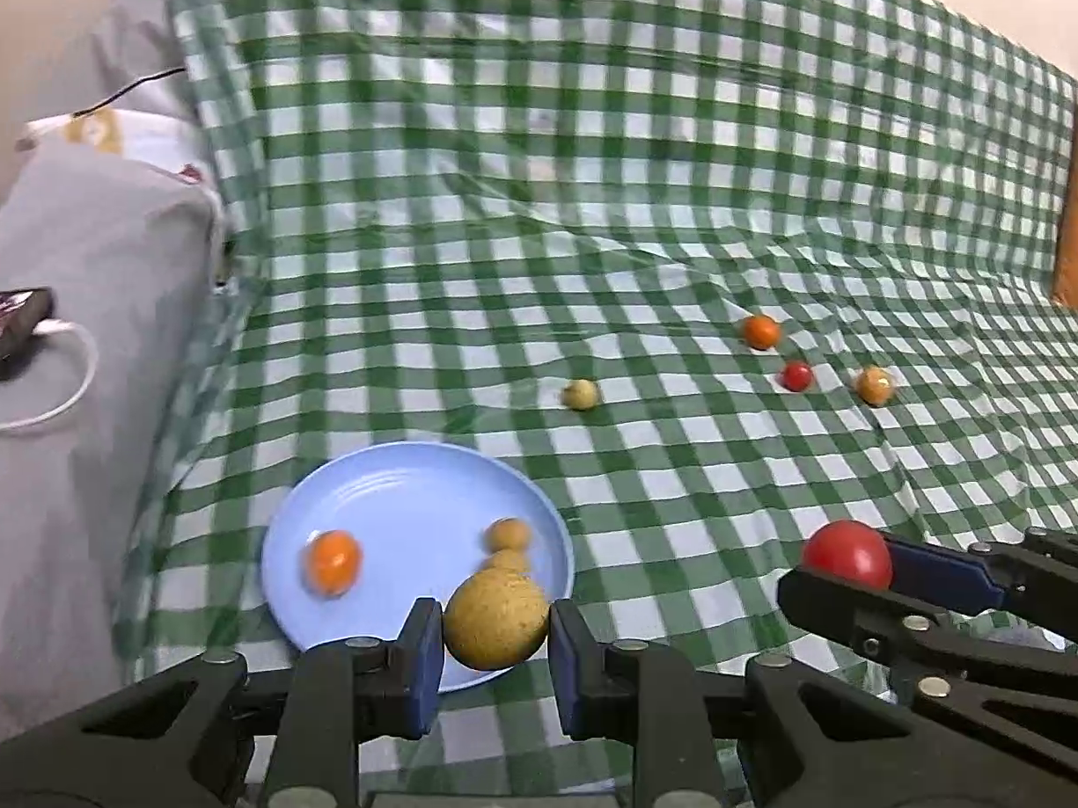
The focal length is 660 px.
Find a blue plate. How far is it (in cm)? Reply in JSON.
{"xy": [421, 505], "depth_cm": 45.2}
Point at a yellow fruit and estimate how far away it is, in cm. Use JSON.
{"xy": [495, 616], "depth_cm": 13.8}
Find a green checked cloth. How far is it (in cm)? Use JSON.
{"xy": [524, 141], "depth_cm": 69.1}
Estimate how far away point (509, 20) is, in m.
0.611
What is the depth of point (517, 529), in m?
0.428
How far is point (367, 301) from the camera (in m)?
0.634
